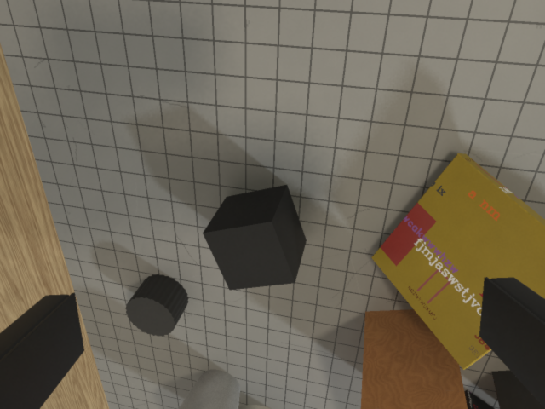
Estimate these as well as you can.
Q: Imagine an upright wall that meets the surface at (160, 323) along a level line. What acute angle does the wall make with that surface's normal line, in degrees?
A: 0
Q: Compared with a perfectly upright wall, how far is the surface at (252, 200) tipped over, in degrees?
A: 0
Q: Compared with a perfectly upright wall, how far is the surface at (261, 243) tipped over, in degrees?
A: 90
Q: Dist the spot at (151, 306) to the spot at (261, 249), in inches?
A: 4.7
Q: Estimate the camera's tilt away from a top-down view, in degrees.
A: 33
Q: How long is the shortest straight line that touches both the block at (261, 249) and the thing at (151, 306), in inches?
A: 2.8
